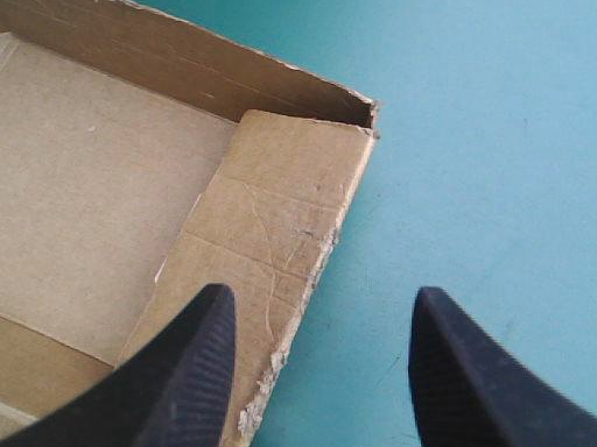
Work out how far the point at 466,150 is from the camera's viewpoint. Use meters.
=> 0.397 m.
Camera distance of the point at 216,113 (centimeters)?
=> 38.5 cm.
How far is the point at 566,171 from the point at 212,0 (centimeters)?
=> 28.3 cm.
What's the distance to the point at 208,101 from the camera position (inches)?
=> 14.7 in.
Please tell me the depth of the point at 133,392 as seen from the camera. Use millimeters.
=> 81 mm.
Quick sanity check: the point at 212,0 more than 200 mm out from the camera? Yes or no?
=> Yes.
